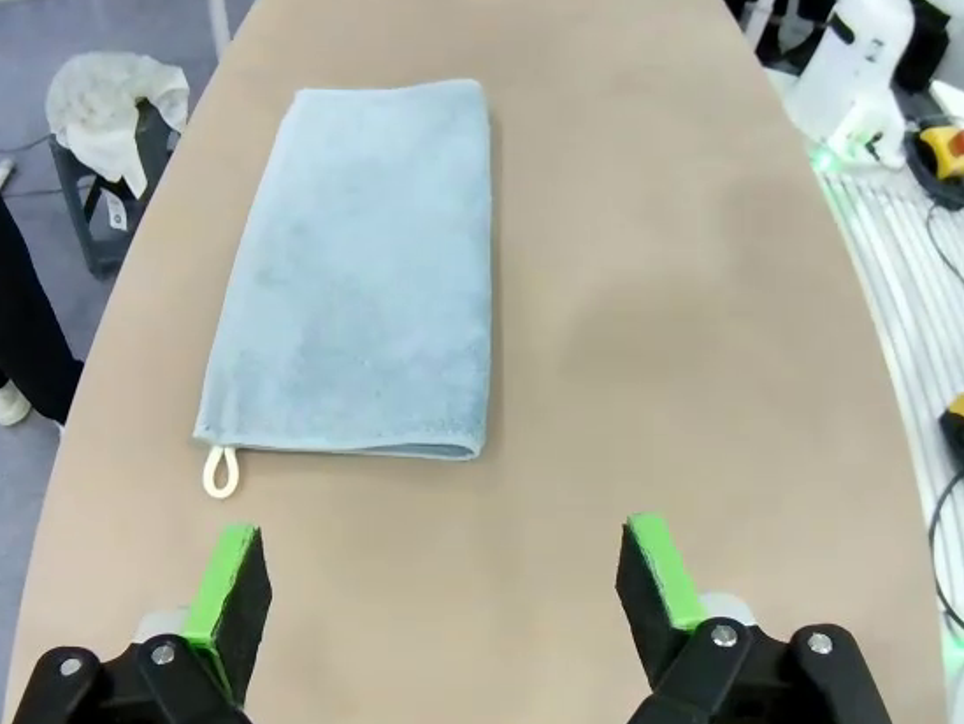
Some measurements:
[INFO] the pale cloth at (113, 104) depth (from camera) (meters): 1.173
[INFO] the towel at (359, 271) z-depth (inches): 17.1
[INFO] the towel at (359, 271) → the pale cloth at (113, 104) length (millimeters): 1101
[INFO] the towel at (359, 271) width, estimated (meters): 0.184
